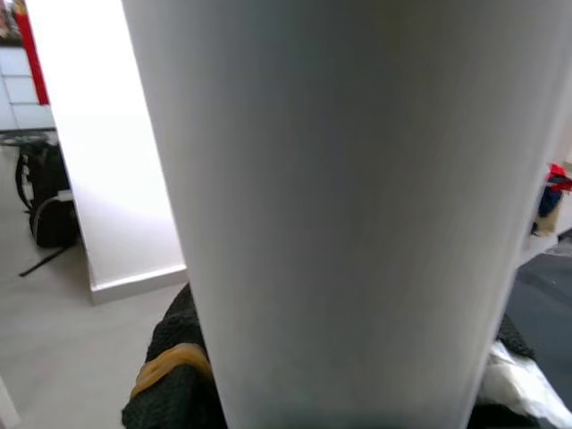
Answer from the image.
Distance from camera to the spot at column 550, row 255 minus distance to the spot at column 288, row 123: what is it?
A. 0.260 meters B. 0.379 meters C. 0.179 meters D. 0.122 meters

B. 0.379 meters

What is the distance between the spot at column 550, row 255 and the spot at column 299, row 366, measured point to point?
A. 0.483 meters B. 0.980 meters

A. 0.483 meters

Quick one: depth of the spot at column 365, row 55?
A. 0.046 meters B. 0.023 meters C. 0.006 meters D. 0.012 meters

A. 0.046 meters

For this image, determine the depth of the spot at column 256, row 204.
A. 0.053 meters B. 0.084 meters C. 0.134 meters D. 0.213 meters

A. 0.053 meters

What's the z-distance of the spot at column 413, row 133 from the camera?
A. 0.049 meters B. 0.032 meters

A. 0.049 meters

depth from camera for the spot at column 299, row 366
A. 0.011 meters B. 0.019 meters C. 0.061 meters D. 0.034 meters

C. 0.061 meters

